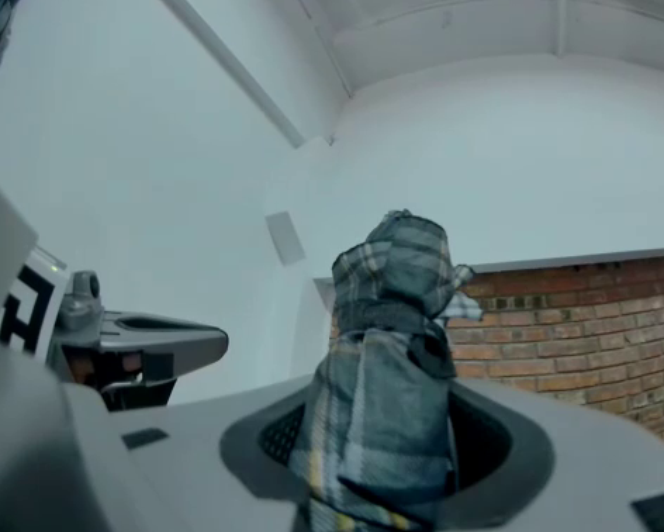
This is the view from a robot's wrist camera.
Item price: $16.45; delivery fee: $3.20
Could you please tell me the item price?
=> It is $16.45.
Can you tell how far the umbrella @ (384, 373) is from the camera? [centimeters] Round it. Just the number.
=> 7
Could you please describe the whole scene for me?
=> A bundle of dark plaid fabric, cinched with a dark band, stands upright in front of the camera among grey and black gripper parts. Behind it are pale walls, a section of exposed brick on the right and a light ceiling above. Another grey mechanical part and a black-and-white patterned marker are visible on the left.
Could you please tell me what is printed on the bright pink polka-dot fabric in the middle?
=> The fabric in the middle is actually a dark grey-green plaid, not pink polka-dot.
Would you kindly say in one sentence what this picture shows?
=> It shows a close view of a bundled plaid fabric item at a grey and black gripper, in a room with pale walls and some exposed brick.
